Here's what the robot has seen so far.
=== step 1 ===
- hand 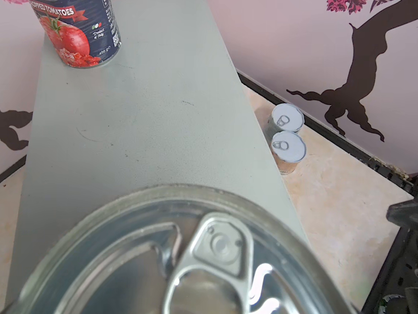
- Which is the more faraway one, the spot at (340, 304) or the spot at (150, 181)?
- The spot at (150, 181), I'd say.
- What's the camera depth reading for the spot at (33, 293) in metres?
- Roughly 0.07 m.
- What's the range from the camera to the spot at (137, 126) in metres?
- The camera is 0.22 m from the spot at (137, 126).
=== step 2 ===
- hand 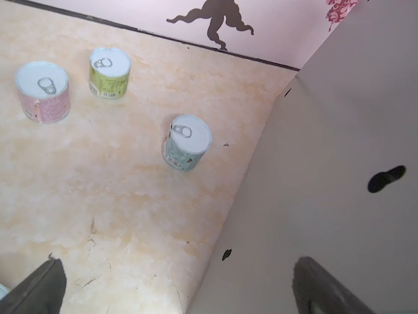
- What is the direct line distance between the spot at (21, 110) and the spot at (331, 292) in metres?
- Best guess: 0.46 m.
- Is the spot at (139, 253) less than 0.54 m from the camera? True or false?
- True
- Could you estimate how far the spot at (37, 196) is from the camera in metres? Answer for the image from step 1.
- About 0.18 m from the camera.
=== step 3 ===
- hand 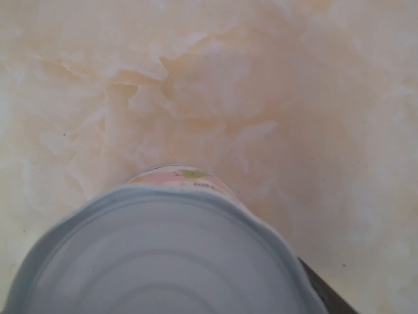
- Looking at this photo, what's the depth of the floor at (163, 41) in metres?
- 0.11 m, roughly.
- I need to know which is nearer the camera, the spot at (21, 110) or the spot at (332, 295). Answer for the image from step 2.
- Closer: the spot at (332, 295)
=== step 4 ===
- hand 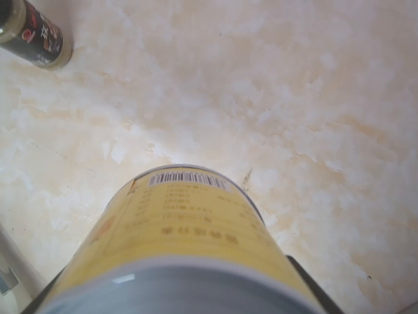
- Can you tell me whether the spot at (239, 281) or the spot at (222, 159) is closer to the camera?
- The spot at (239, 281) is closest.
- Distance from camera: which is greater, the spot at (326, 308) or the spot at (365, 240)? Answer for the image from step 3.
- Farther: the spot at (365, 240)
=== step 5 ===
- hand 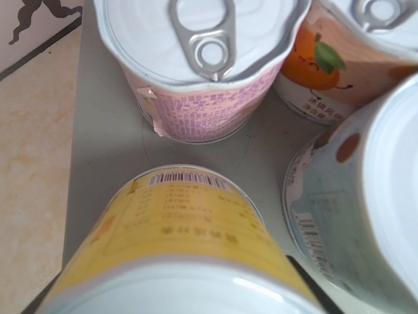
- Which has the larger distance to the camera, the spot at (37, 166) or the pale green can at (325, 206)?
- The more distant is the spot at (37, 166).
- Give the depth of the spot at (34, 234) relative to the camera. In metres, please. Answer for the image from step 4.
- Close to 0.21 m.
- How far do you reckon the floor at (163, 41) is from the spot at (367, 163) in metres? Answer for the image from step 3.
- About 0.11 m apart.
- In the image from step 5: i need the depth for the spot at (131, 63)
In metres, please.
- About 0.07 m from the camera.
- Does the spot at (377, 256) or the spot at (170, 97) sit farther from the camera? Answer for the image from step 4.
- That's the spot at (377, 256).
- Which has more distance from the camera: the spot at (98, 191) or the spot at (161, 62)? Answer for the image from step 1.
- The more distant is the spot at (161, 62).
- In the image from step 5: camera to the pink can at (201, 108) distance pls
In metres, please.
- Approximately 0.09 m.
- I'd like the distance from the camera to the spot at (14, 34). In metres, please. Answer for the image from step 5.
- Looks like 0.48 m.
